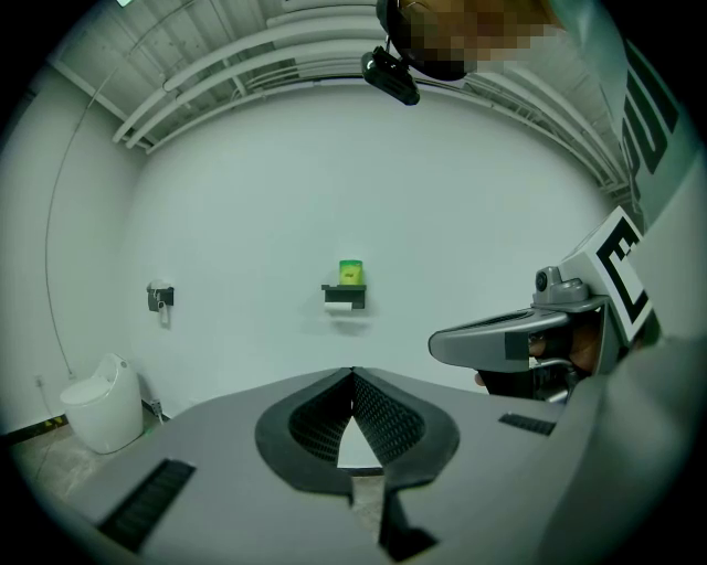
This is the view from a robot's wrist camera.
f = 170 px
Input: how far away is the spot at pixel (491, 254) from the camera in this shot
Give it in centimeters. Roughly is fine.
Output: 67 centimeters
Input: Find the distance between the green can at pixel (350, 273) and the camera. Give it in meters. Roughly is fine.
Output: 0.60 meters
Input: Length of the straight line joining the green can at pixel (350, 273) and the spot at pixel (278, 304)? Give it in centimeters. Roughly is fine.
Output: 35 centimeters
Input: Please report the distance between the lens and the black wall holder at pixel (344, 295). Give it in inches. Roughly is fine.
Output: 27 inches
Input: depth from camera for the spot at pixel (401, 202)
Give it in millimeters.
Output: 693 millimeters
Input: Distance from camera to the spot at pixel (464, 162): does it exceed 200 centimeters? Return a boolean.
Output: false
